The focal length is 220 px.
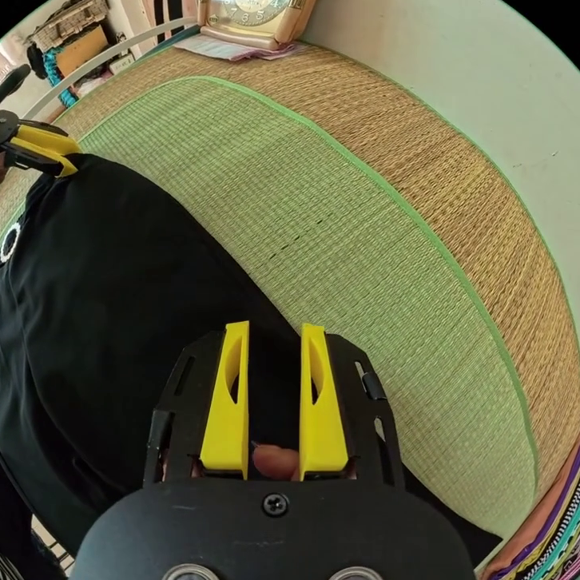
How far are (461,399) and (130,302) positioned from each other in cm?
35.6

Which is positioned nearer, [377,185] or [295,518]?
[295,518]

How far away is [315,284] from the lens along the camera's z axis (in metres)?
0.202

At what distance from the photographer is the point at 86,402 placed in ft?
0.501

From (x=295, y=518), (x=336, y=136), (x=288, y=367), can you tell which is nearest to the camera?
(x=295, y=518)

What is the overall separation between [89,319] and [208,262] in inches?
5.66

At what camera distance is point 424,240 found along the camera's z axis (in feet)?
0.721

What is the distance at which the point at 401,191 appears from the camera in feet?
0.772

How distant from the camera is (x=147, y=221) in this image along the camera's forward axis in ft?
0.665

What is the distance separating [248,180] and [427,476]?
1.221 feet

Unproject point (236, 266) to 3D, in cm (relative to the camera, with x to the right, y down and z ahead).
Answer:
(-4.8, -2.2, 20.0)

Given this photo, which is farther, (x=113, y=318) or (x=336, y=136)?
(x=336, y=136)

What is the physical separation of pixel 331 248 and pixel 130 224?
0.208 metres

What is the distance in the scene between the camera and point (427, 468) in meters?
0.162

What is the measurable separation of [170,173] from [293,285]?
20.0cm

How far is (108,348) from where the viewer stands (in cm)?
17.0

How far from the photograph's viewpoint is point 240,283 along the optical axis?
195 mm

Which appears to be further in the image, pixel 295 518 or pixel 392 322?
pixel 392 322

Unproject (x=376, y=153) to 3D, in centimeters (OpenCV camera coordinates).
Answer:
(10.8, -17.3, 24.8)

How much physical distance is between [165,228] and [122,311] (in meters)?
0.092

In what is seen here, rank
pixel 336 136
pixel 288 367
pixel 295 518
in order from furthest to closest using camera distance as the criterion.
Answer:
pixel 336 136, pixel 288 367, pixel 295 518

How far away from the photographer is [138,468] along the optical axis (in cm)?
14.2

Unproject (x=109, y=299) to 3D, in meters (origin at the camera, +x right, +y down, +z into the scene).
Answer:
(-0.181, 0.002, 0.181)
